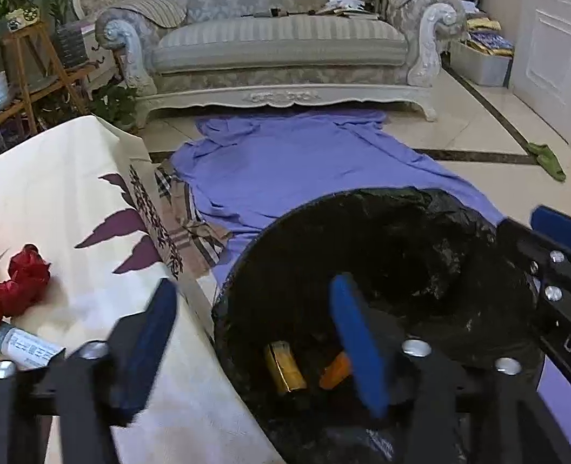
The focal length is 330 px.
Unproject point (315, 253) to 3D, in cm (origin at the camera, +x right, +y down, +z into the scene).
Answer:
(3.0, 2.2, 32.9)

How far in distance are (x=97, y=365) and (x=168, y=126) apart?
68.48 inches

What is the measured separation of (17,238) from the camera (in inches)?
7.72

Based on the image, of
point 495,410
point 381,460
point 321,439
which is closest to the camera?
point 495,410

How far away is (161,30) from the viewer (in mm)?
1388

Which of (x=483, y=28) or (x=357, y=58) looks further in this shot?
(x=483, y=28)

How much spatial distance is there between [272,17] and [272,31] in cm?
17.8

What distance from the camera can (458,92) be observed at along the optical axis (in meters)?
1.885

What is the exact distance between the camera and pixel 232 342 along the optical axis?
0.738 ft

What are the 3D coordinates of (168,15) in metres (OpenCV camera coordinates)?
(-0.635, -1.211, 1.485)

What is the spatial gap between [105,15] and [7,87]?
0.676 m

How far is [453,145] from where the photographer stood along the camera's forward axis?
1.411 m

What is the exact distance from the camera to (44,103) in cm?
106.9

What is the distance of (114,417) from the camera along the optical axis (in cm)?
6.1

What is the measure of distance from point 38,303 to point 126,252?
0.067m

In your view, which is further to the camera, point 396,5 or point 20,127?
point 396,5

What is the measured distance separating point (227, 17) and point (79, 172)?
1.923m

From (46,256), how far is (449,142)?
64.41 inches

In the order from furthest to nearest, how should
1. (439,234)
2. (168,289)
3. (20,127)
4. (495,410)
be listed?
(20,127)
(439,234)
(168,289)
(495,410)

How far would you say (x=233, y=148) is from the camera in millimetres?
1405

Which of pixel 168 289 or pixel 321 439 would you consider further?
pixel 321 439

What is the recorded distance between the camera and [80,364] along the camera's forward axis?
0.066m

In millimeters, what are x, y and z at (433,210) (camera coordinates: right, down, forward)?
(149, -19, 310)
